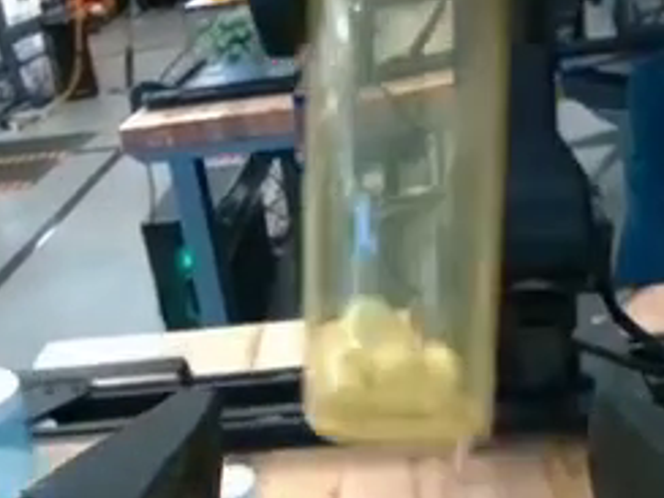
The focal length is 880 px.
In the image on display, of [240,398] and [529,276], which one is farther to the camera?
[240,398]

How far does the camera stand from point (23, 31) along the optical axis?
531.7cm

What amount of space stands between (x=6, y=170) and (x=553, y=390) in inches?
170.38

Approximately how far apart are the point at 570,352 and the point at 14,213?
359.2cm

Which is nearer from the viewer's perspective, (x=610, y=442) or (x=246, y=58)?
(x=610, y=442)

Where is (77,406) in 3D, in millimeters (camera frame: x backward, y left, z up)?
(-623, 180, -112)

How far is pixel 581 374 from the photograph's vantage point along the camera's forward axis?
1.832 feet

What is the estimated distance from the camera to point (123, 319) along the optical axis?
270.2 centimetres

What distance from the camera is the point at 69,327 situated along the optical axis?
2.695 m

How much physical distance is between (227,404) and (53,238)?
9.984ft

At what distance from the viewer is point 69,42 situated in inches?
217.81

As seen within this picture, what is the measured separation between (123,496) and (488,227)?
5.8 centimetres

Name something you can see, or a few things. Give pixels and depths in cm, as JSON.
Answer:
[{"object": "yellow medicine bottle", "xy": [406, 167], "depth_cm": 11.0}]

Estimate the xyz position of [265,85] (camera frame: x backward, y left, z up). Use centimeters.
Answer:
(-164.0, 12.3, 30.0)

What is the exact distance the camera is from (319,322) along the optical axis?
0.112 meters

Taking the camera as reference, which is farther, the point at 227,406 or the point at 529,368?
the point at 227,406

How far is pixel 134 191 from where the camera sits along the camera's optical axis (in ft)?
12.608

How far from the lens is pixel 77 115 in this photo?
17.224 ft
